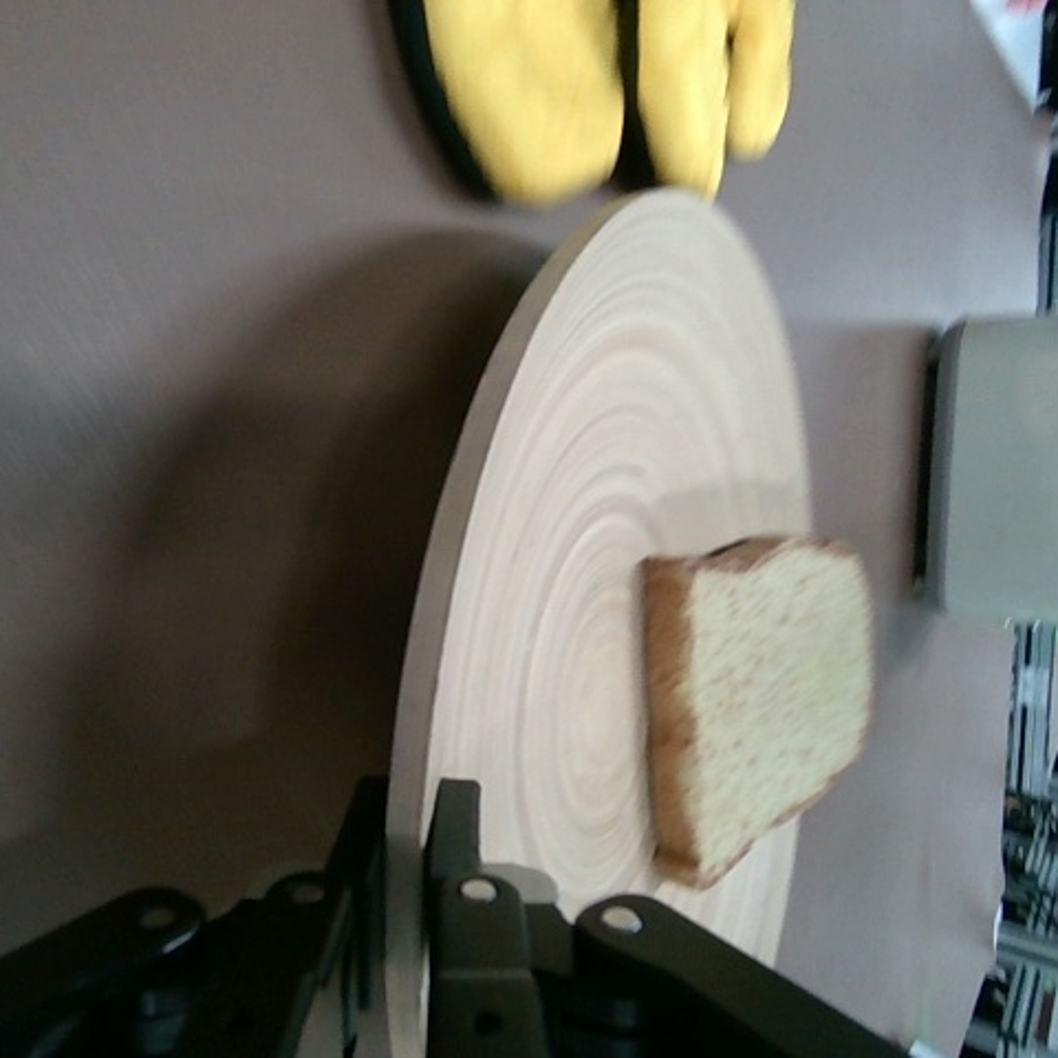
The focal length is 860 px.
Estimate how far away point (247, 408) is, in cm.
18.4
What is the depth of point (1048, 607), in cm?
64.2
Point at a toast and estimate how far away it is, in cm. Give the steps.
Location: (759, 695)
Edges: (754, 539), (761, 836)
Span in pixels = sqrt((761 - 754)^2 + (836 - 539)^2) = 297 px
Physical span ≈ 10.5 cm
Distance = focal length * physical span / span in pixels = 860 * 10.5 / 297 = 30.4 cm
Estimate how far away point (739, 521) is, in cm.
30.6
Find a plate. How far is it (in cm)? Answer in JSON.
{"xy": [616, 508], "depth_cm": 24.1}
